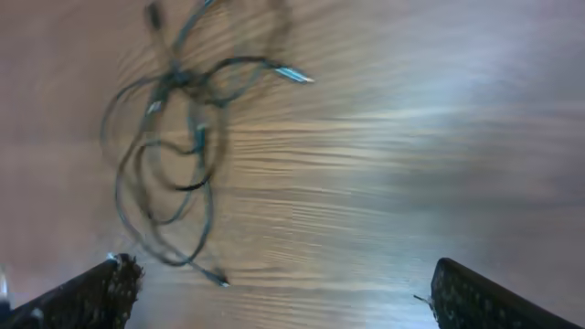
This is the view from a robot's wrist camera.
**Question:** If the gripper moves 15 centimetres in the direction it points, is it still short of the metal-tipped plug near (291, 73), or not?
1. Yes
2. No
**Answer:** 1

